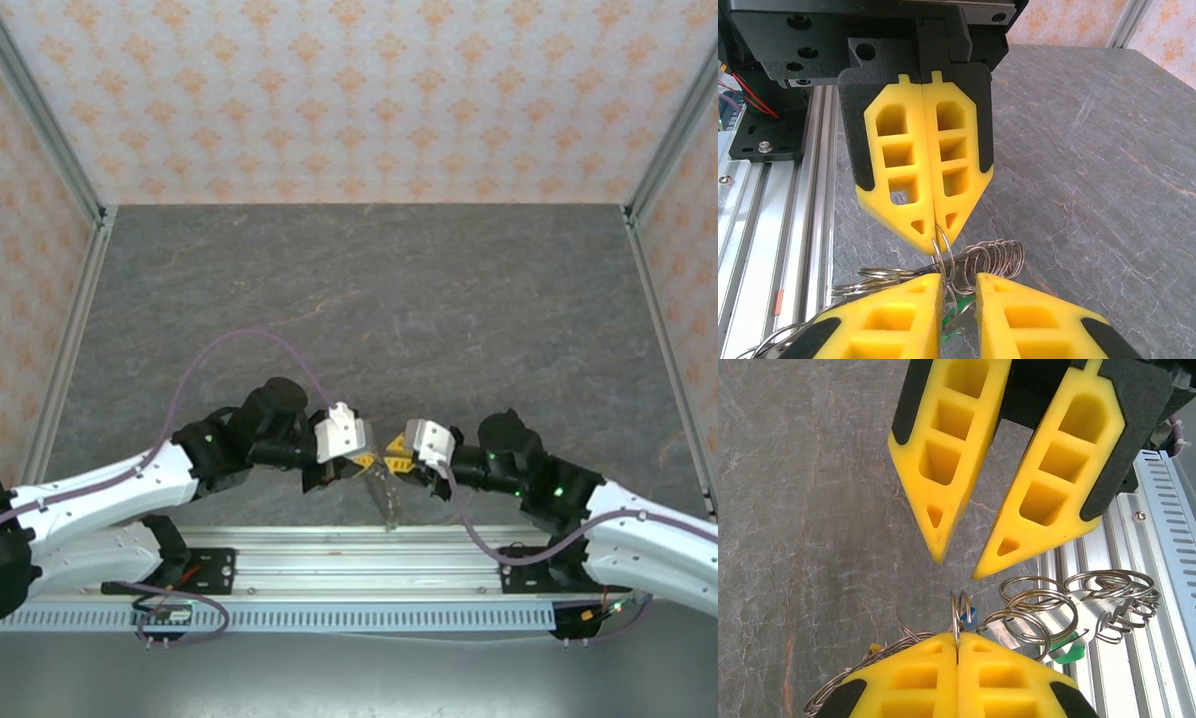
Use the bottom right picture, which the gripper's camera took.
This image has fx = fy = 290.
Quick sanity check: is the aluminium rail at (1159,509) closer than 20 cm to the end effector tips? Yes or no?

No

